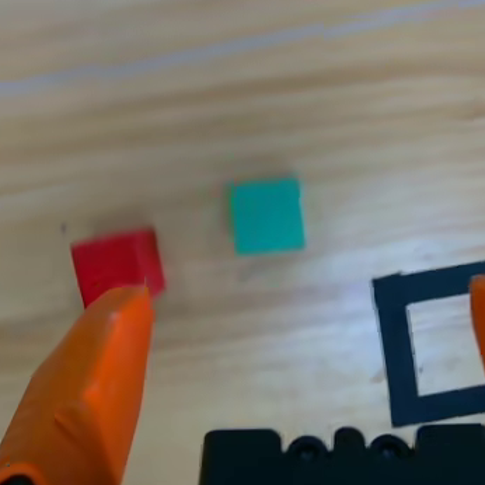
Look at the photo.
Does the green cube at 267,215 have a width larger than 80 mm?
No
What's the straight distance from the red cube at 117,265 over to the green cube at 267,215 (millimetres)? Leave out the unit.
89
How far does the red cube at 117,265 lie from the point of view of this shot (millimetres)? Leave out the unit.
312
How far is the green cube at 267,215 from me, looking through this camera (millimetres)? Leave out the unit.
307
